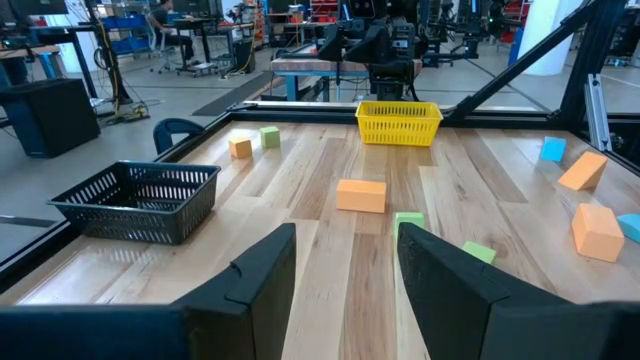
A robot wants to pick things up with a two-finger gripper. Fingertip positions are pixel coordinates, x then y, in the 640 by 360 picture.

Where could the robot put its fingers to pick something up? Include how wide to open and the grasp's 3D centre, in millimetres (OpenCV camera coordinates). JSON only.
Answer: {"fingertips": [[330, 196], [393, 200]], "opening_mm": 82, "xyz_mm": [51, 20, 426]}

